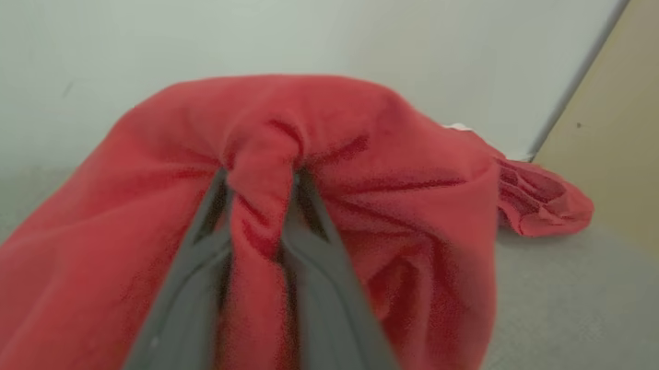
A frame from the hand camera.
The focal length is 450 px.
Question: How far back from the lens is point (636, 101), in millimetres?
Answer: About 1298 mm from the camera.

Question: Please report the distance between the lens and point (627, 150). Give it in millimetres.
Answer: The depth is 1340 mm.

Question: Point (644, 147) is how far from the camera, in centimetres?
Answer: 130.9 cm.

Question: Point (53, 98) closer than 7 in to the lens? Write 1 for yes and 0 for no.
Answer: 0

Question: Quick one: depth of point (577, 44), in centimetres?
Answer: The depth is 121.1 cm.

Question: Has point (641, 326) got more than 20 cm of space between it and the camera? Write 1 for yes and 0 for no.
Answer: 1

